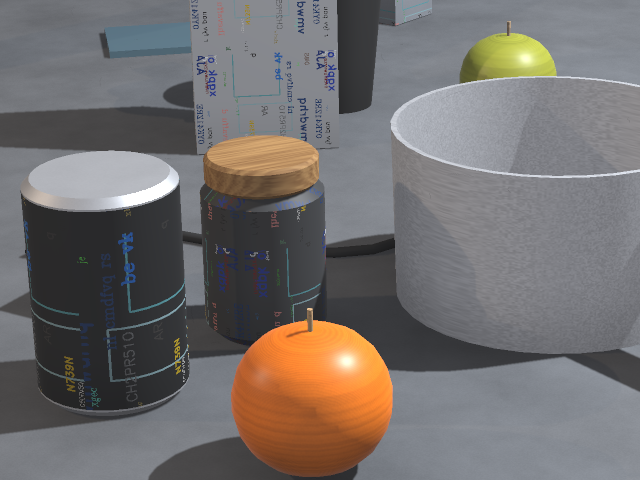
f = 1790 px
The can located at (106,281) lies at a distance from the tile located at (148,40) of about 0.650 meters.
The range from the camera to the can located at (106,281) is 0.817 meters.
The depth of the tile located at (148,40) is 1.440 meters.
Taking depth into account, the jar located at (262,236) and point (278,161) are 0.038 meters apart.
Point (346,377) lies at roughly 0.757 meters from the camera.
